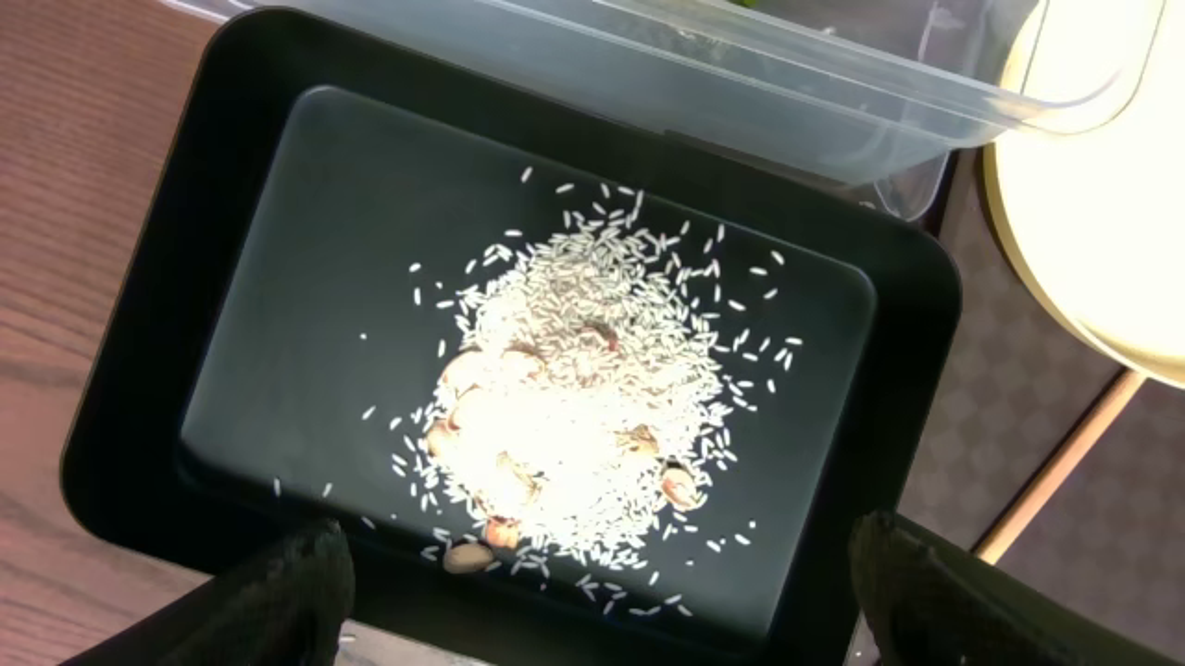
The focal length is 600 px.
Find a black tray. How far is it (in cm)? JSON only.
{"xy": [356, 148], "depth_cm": 23.6}
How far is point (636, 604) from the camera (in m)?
0.239
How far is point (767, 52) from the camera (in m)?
0.146
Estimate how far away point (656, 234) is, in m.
0.240
